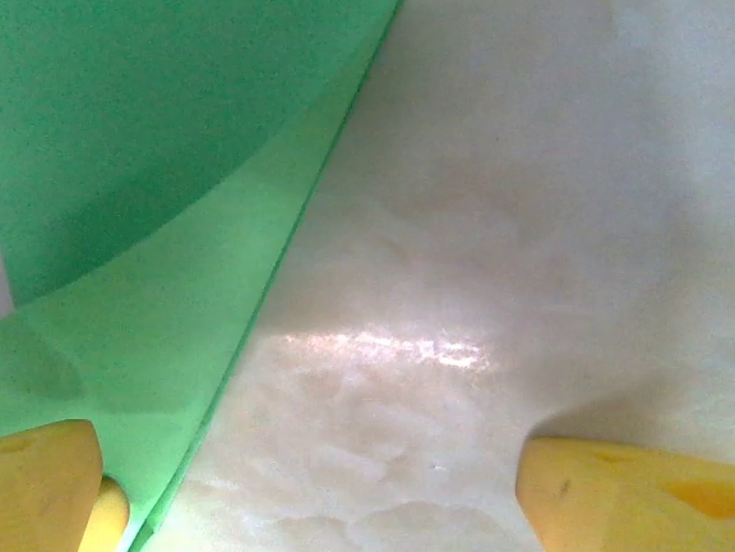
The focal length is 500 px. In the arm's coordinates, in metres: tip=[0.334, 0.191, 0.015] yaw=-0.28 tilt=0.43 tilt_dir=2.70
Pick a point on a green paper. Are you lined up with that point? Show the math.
Green paper: pixel (155, 128)
Going straight down, the gripper lands at: (346, 419)
Error right in the picture ≈ -0.034 m
Error up in the picture ≈ 0.056 m
Picture right, in the arm's axes = (cos(yaw), sin(yaw)) = (cos(-0.28), sin(-0.28)) = (0.961, -0.276)
Picture up, in the arm's axes = (-sin(yaw), cos(yaw)) = (0.276, 0.961)
Move = error right × picture right + error up × picture up = -0.034 × (0.961, -0.276) + 0.056 × (0.276, 0.961) = (-0.017, 0.063) m
New position = tip + move = (0.334, 0.191) + (-0.017, 0.063) = (0.317, 0.254) m
Length of the move = √((-0.017)² + 0.063²) = 0.065 m
Lined up (within 0.02 m)? 0.065 ≥ 0.02, so no
